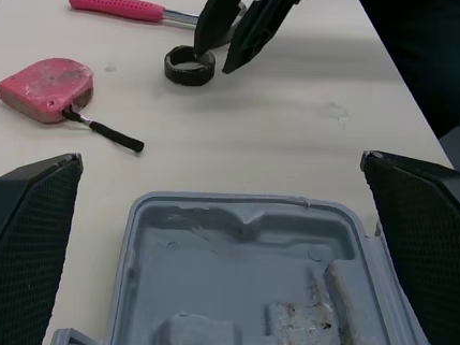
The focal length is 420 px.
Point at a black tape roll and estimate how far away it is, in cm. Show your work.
Pixel: (197, 71)
Edge pixels: (164, 66), (214, 66)
Apparent size = 214 - 164 = 50 px
Physical size: about 4.1 cm
Distance from the camera = focal length * physical size / apparent size = 420 * 4.1 / 50 = 34.4 cm
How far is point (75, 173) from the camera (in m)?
0.098
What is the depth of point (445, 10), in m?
0.826
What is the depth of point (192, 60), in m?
0.369
